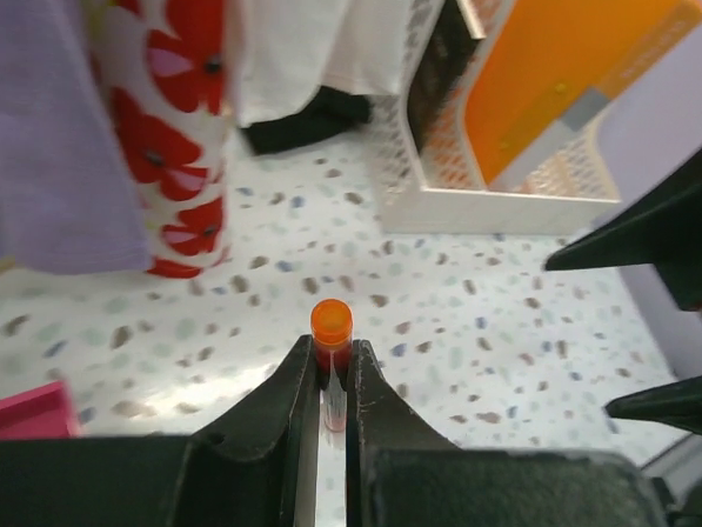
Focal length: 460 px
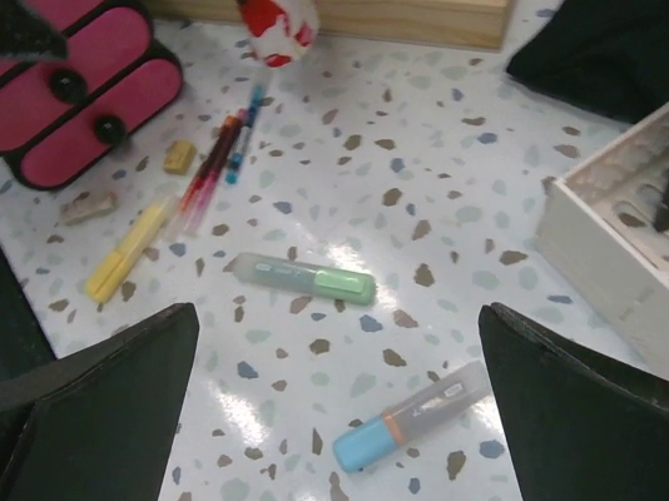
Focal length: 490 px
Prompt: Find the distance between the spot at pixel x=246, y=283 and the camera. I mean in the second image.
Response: Its depth is about 416 mm.

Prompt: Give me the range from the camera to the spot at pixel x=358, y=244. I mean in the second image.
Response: About 410 mm.

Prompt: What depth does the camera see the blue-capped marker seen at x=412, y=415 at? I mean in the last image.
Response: Its depth is about 331 mm.

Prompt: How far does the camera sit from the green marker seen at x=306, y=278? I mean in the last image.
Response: It's roughly 395 mm from the lens.

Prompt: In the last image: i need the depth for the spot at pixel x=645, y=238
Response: It's 359 mm away.

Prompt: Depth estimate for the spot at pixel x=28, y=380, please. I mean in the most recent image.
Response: Around 89 mm.

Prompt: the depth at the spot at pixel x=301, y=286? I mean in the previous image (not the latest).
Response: The camera is 462 mm from the spot at pixel x=301, y=286.

